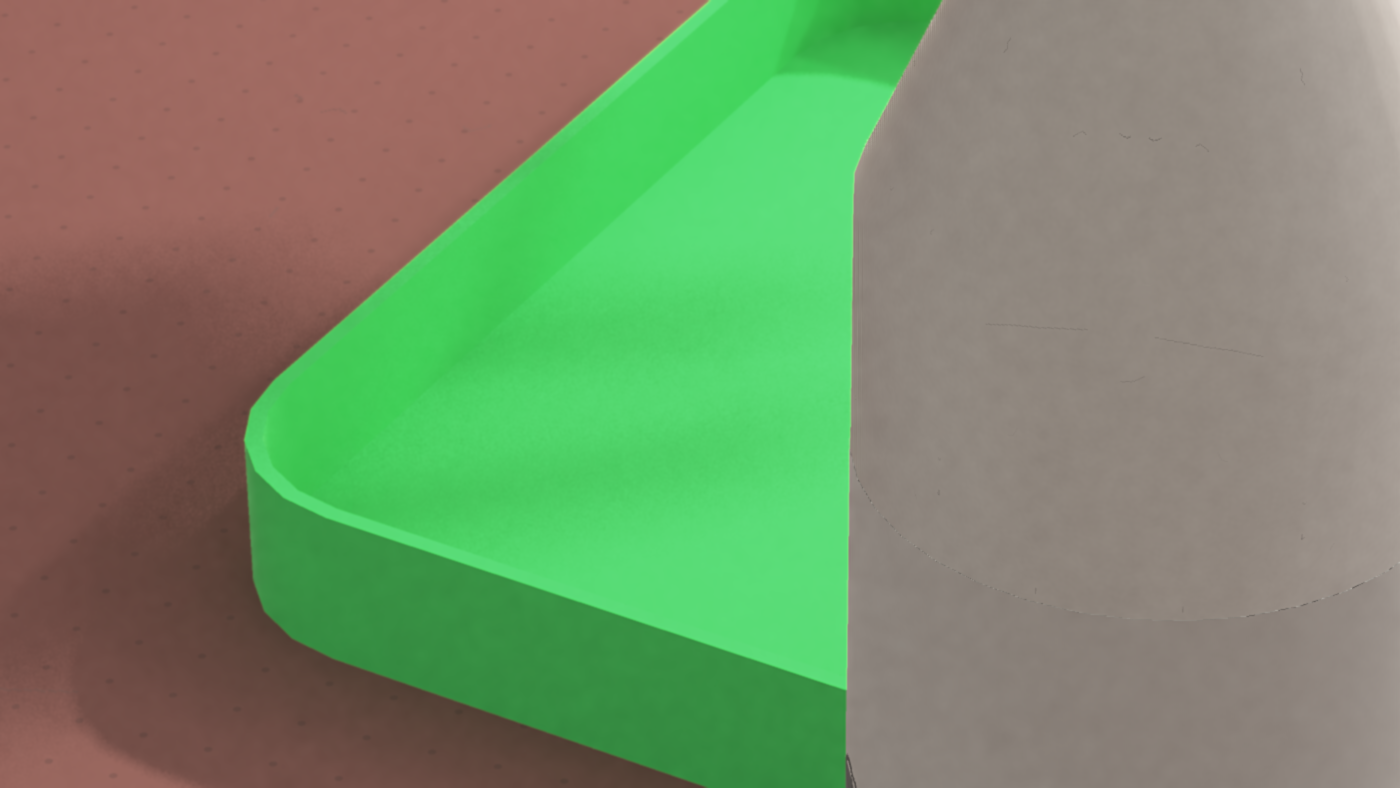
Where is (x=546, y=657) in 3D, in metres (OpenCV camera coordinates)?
(-0.024, 0.042, 0.861)

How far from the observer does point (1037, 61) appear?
619mm

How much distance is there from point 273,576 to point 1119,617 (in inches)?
10.93

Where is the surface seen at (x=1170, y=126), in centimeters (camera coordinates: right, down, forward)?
(5.3, -3.0, 61.4)

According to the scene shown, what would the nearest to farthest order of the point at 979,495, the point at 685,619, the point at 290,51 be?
the point at 979,495 < the point at 685,619 < the point at 290,51

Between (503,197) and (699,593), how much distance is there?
0.095m

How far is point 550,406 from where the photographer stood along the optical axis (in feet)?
3.092

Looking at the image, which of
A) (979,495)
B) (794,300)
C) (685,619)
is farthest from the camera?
(794,300)

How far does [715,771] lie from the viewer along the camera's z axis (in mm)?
854

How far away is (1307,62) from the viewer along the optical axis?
24.23 inches

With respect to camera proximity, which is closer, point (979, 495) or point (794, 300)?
point (979, 495)

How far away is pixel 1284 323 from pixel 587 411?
1.095ft

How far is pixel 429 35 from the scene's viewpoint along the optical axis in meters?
1.058

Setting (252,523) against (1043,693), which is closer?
(1043,693)

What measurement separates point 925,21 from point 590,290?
116 millimetres

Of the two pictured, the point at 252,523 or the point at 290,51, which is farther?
the point at 290,51

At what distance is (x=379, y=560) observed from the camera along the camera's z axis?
0.869 meters

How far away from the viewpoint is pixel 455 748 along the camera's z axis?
86.6cm

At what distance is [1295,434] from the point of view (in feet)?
2.055

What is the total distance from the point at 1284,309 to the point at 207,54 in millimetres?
466

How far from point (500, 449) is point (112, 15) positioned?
6.99 inches

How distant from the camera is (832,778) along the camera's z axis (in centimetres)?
84.2

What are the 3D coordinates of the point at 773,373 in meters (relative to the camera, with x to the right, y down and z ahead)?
(0.013, -0.004, 0.951)
